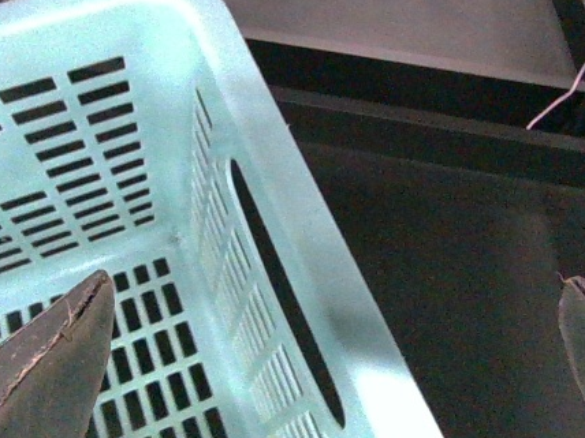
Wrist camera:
Sideways distance, fingertips to the basket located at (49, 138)? (in inches) Leave out the unit. Use signs: + is right.
-4.9
After a 9.8 inches push forward along its pointing axis, is the end effector still shy of the basket?
No.
